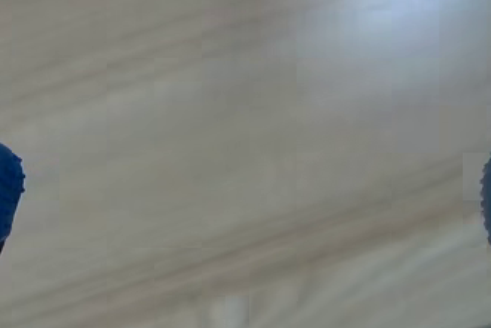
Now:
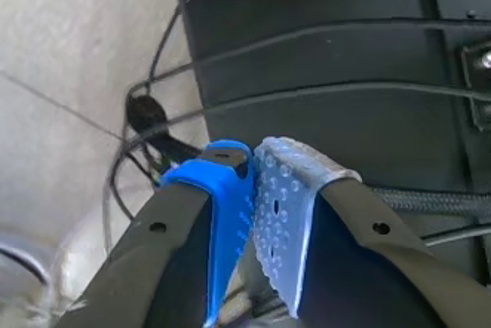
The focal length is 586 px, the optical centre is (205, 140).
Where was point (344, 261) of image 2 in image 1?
on the gripper
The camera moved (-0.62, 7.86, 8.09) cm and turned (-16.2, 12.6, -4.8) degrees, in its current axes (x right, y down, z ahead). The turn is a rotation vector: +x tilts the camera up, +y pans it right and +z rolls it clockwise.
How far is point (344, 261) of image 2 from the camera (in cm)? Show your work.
Same point in image 1: it moves with the camera, so can't triangulate
Depth ≈ 9.1 cm
